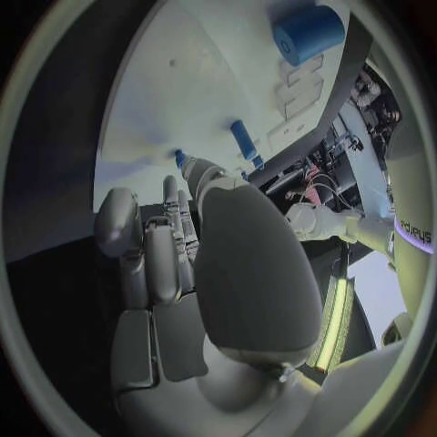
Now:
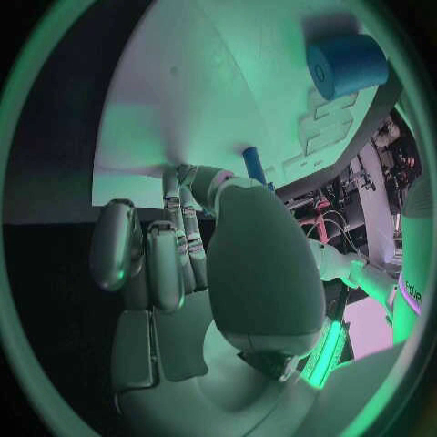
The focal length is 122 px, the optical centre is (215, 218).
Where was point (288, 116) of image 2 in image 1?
[266, 89]
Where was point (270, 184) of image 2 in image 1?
[259, 157]
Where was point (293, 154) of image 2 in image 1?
[276, 123]
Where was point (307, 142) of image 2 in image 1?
[285, 107]
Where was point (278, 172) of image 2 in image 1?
[264, 144]
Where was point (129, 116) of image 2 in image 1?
[133, 106]
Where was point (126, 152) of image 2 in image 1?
[128, 144]
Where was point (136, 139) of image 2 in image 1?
[138, 129]
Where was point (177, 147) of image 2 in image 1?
[174, 132]
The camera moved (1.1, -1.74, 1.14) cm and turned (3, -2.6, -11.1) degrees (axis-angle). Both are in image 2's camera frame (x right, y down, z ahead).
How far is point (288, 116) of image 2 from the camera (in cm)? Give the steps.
Same point in image 1: (266, 89)
Lens distortion: too large to triangulate
Depth ≈ 9.3 cm
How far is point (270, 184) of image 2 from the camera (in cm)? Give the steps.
Same point in image 1: (259, 157)
Lens distortion: too large to triangulate
Depth ≈ 24.0 cm
